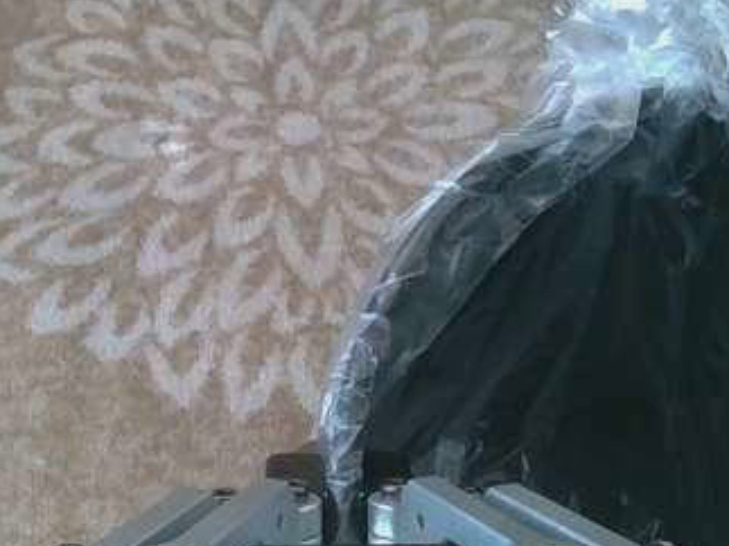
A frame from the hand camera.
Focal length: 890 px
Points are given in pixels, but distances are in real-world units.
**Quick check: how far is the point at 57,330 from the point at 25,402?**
49 mm.

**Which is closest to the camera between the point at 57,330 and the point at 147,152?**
The point at 57,330.

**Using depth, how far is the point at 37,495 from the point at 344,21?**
419 mm.

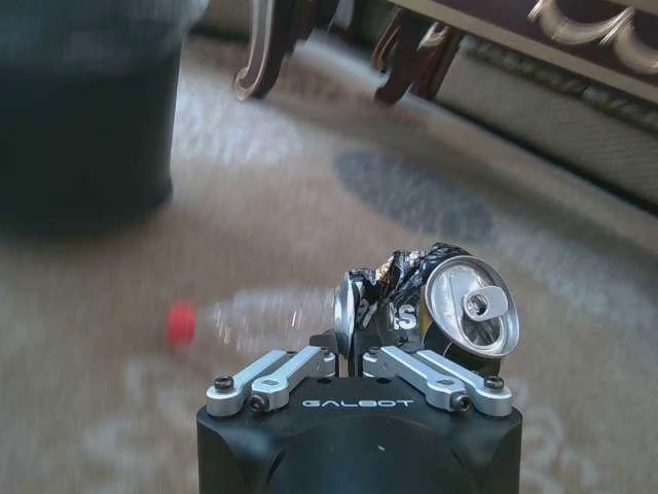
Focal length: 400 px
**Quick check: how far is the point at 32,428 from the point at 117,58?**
289 mm.

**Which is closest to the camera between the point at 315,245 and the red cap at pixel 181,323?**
The red cap at pixel 181,323.

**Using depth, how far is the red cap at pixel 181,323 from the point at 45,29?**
247 mm.

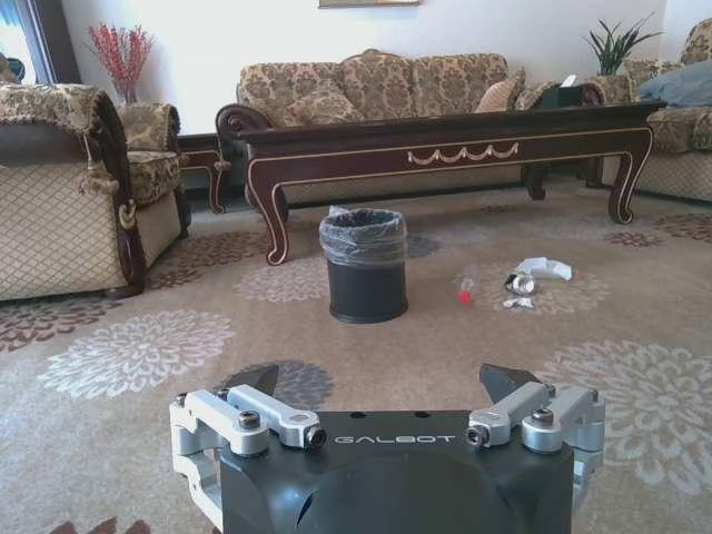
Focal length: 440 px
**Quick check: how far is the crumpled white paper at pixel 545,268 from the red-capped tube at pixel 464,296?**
353 mm.

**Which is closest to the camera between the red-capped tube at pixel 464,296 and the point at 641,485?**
The point at 641,485.

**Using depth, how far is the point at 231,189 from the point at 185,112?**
681 mm.

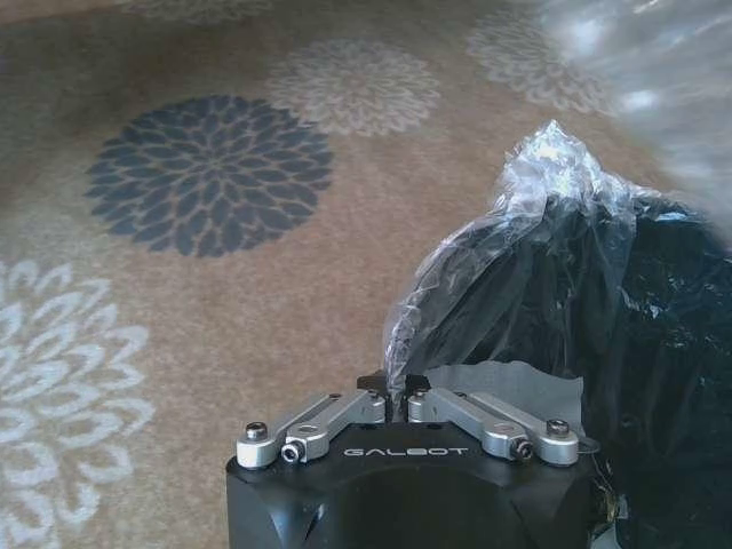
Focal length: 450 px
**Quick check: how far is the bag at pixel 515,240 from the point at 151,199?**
609 mm.

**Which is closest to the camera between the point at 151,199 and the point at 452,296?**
The point at 452,296.

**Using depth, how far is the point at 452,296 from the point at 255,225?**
499 mm.

